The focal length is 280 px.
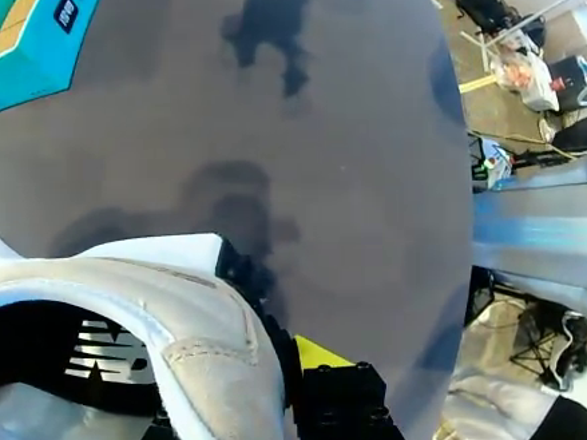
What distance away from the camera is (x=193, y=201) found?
1.079ft

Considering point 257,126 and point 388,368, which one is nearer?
point 257,126

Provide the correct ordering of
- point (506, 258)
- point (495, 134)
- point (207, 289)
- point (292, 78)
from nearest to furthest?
point (207, 289) → point (292, 78) → point (506, 258) → point (495, 134)

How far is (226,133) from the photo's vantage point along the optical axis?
0.337 meters

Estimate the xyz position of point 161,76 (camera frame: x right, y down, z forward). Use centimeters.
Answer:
(-17.6, -19.8, 31.9)

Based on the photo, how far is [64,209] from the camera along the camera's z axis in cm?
29.2

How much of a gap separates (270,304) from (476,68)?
2.035 metres

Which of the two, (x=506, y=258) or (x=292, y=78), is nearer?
(x=292, y=78)

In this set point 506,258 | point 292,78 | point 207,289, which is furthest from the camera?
point 506,258

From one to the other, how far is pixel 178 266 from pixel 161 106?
30.0 centimetres

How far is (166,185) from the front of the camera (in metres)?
0.322

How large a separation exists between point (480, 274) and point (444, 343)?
721 millimetres

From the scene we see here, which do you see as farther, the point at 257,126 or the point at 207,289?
the point at 257,126

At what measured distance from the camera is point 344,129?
36.7cm

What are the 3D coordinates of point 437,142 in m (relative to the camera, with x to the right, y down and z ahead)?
(0.231, -0.124, 0.398)

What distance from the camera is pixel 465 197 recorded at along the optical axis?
40.8 cm

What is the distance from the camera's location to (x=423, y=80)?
0.396 metres

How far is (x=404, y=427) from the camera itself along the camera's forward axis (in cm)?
39.1

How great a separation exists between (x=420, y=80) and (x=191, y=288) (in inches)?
18.43

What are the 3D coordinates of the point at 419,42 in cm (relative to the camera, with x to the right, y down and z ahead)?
(23.1, -31.9, 39.9)

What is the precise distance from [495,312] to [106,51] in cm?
208.2

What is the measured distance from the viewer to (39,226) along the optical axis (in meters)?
0.281
